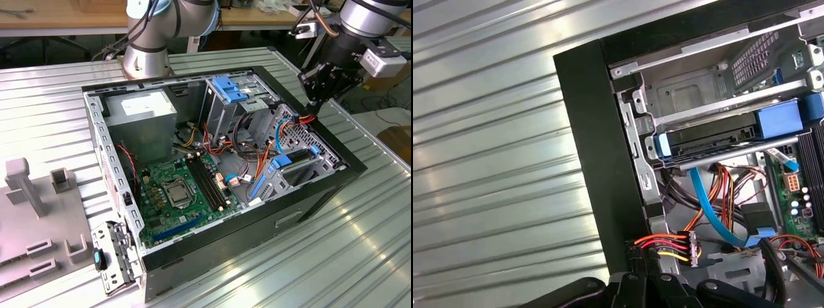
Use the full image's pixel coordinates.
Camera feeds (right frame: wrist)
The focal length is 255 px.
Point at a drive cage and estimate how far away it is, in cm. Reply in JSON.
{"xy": [689, 97], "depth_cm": 33.3}
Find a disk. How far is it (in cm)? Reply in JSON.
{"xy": [715, 136], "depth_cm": 18.6}
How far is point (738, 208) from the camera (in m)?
0.287
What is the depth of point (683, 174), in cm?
31.8
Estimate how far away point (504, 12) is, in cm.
36.3
